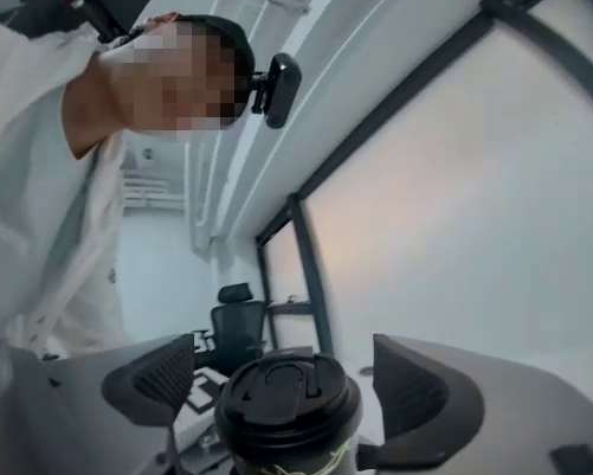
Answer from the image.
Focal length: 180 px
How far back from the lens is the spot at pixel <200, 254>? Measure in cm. 262.8 centimetres.
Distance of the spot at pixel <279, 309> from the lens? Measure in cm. 167.4 centimetres.
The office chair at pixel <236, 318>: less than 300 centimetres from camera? Yes.
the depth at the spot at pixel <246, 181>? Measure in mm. 1456 millimetres.
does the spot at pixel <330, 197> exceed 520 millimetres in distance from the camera Yes.
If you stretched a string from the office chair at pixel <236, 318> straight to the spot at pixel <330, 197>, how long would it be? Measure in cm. 120.4 centimetres.
